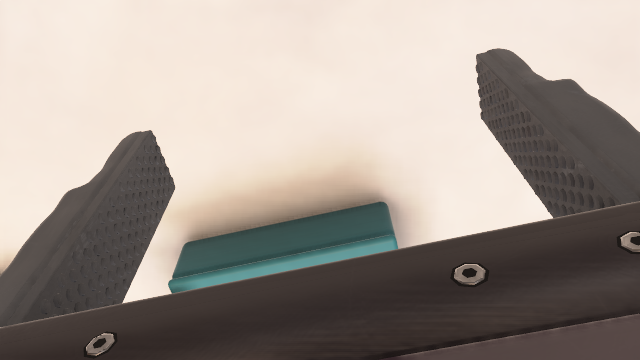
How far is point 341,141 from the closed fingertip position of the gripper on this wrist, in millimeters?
144

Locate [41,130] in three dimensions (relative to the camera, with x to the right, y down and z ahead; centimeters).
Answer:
(-16.7, -3.0, 32.2)

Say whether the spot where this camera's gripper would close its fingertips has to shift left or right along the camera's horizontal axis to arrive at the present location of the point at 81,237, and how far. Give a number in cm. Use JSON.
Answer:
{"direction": "left", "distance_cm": 5.6}

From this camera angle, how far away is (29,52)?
0.299m

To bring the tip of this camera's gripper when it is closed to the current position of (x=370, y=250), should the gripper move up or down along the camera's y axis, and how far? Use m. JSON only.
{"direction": "down", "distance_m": 0.060}

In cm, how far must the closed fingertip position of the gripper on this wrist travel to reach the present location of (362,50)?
13.0

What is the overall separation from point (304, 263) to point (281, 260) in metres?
0.014

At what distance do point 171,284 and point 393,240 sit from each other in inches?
5.31

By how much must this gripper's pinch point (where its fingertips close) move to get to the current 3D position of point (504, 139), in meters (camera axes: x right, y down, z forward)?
(0.055, 0.007, -0.028)

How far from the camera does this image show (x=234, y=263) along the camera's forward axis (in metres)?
0.324

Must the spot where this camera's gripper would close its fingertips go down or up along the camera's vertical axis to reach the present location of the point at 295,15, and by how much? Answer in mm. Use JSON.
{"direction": "up", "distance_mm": 70}

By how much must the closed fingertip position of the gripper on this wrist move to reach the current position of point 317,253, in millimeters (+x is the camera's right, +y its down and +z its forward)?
(0, 62, 128)

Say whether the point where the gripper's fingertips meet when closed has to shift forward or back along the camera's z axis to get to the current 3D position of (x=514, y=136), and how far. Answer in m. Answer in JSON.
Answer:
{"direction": "back", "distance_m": 0.038}

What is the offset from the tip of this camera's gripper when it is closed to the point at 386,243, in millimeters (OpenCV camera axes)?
(39, 56, 124)

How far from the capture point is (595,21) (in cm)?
29.5

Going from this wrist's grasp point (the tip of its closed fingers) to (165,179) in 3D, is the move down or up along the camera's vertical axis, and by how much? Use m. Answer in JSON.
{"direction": "down", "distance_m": 0.019}

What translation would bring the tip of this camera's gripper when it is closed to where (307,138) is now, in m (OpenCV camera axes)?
(-0.006, -0.006, 0.142)

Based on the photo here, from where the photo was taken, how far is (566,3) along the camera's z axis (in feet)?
0.951

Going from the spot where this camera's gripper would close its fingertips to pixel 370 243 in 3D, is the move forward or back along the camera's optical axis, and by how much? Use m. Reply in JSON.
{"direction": "forward", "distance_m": 0.125}
